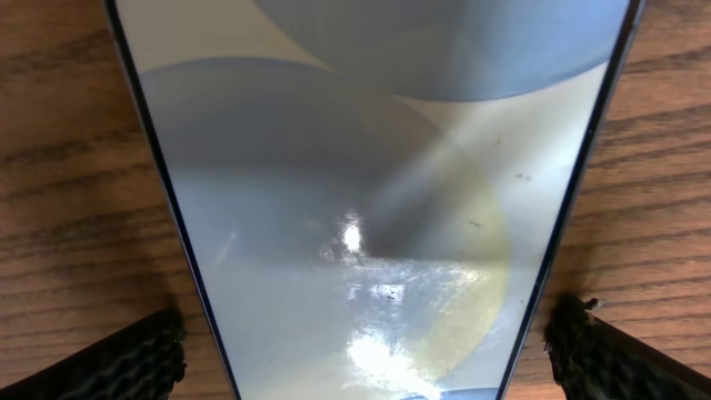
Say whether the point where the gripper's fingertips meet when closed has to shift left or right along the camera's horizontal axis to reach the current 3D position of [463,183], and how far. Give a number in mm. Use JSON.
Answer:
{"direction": "right", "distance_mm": 21}

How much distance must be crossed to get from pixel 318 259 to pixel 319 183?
1.7 centimetres

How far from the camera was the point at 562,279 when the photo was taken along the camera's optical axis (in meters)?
0.088

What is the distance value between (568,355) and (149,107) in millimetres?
106

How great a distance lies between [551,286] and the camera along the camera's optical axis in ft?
0.291

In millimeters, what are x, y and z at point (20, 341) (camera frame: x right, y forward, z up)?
(-94, 100, -39)

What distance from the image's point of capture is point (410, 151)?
0.067 metres

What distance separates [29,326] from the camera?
0.097 metres

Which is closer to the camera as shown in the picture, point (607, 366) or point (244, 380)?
point (607, 366)

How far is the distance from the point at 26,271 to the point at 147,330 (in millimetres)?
37

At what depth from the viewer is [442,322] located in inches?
3.42

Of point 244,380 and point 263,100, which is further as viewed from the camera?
point 244,380

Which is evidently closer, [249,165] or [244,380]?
[249,165]

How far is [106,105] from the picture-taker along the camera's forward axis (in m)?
0.065

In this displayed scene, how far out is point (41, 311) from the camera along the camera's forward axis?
3.69 inches

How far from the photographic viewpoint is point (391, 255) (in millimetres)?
76

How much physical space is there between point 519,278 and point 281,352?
6.2 centimetres

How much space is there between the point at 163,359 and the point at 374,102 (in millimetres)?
76

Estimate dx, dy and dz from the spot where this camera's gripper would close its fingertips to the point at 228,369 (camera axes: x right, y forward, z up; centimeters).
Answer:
(-3.5, 0.4, -1.3)

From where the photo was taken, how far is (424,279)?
0.080 metres

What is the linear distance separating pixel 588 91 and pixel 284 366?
0.305 feet

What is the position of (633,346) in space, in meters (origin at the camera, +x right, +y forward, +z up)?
(0.055, 0.071, -0.029)

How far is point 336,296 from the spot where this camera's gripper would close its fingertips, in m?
0.017

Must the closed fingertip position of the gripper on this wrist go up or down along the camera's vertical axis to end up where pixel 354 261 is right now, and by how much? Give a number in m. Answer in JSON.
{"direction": "up", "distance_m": 0.021}

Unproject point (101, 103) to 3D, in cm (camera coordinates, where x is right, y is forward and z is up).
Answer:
(-4.6, 6.5, 1.8)
